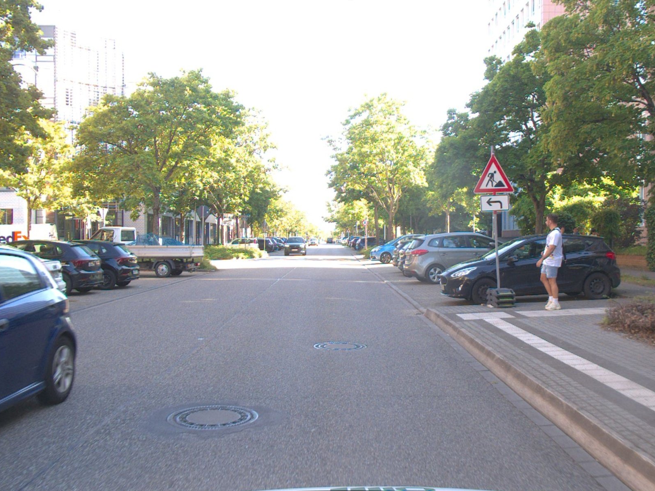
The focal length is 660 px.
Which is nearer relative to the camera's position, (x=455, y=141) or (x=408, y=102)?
(x=455, y=141)

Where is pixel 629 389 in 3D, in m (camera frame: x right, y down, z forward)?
(2.71, 1.23, 5.86)

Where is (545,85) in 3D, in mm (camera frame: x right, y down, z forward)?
(5650, -3960, 16928)

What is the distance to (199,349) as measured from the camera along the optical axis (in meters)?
9.18

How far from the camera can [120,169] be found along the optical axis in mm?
33312

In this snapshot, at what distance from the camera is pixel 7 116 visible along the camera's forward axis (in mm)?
21968

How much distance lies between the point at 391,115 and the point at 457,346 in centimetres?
4393

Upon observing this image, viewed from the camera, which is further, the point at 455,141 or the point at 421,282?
the point at 455,141

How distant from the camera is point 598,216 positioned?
1150 inches

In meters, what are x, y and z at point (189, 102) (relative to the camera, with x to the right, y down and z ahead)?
(-6.72, -6.68, 32.50)

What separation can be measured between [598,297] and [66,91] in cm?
5589

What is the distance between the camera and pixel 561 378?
6.42m

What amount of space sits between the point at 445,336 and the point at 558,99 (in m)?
8.29

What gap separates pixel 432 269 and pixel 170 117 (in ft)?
50.8

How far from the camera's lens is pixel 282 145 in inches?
2242

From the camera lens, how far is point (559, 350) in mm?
7934

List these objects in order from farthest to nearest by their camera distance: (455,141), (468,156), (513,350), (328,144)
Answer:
1. (328,144)
2. (468,156)
3. (455,141)
4. (513,350)

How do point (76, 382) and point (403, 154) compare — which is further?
point (403, 154)

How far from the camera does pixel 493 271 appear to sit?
14.2 m

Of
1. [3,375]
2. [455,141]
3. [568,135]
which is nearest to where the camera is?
[3,375]

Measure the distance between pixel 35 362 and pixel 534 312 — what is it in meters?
8.57

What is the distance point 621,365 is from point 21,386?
5.78 m

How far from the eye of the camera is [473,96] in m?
26.9
